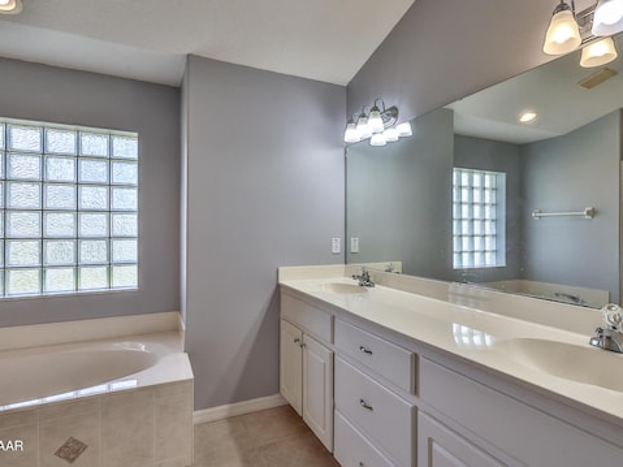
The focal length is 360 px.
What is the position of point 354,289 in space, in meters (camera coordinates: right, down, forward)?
(0.29, 0.37, 2.35)

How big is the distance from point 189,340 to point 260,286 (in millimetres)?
547

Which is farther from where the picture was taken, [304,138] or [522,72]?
[304,138]

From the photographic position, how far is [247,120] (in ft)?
8.18

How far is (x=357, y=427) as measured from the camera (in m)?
1.57

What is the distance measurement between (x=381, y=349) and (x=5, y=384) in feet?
7.45

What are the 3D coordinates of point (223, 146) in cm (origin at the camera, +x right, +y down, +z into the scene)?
(-57, -58, 243)

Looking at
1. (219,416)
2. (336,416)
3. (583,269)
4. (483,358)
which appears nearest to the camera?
(483,358)

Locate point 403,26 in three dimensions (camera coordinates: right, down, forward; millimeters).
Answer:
(572, -1268, 2126)

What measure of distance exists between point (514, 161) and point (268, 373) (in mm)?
2062

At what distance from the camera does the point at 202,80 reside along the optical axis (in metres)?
2.38

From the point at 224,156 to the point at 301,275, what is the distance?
97 cm

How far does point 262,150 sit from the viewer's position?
2.52 meters

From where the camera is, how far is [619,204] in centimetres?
108

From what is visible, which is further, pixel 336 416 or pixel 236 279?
pixel 236 279

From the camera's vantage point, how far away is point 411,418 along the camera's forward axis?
1.21 m

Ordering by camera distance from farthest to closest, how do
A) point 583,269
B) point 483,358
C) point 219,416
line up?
point 219,416
point 583,269
point 483,358

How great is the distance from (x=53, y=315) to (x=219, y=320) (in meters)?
1.12

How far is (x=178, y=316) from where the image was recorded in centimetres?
285

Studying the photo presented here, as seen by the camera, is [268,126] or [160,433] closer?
[160,433]

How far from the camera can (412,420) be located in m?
1.21

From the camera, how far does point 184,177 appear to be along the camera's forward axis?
2.52 m

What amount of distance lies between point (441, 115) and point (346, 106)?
3.49ft
